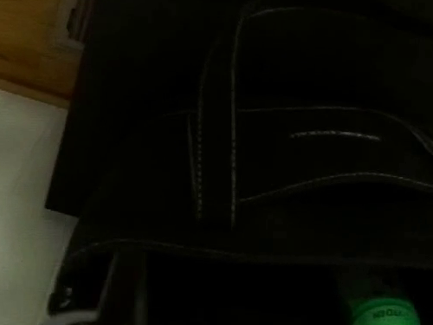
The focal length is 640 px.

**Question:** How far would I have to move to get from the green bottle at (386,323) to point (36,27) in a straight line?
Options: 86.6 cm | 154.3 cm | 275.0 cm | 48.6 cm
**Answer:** 86.6 cm

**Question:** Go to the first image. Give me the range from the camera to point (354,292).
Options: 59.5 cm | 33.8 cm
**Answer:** 59.5 cm

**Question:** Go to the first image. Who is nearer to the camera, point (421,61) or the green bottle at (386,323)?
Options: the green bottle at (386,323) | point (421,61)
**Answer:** the green bottle at (386,323)

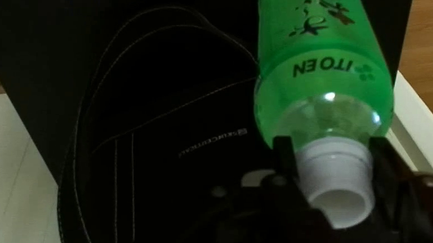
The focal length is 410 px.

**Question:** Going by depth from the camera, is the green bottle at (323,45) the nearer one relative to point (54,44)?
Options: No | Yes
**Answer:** Yes

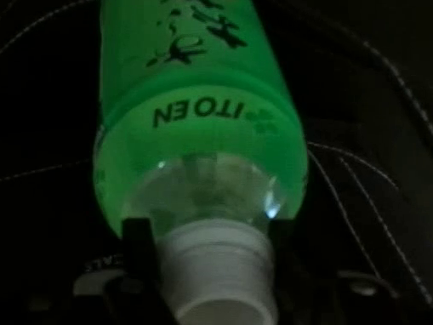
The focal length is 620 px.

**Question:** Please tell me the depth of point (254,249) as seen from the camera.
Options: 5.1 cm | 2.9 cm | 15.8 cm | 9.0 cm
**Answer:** 15.8 cm

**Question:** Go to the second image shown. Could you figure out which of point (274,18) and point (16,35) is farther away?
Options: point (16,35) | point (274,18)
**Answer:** point (16,35)

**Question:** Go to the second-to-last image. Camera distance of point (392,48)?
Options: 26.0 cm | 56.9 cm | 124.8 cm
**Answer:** 56.9 cm

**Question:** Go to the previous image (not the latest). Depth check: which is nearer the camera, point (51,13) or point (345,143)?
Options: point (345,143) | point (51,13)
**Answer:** point (345,143)

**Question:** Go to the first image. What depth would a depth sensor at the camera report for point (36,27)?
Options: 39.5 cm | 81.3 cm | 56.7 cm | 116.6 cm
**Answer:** 116.6 cm

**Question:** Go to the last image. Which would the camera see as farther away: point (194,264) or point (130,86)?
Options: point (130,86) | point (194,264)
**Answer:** point (130,86)

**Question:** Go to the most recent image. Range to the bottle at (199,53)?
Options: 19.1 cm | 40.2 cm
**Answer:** 19.1 cm

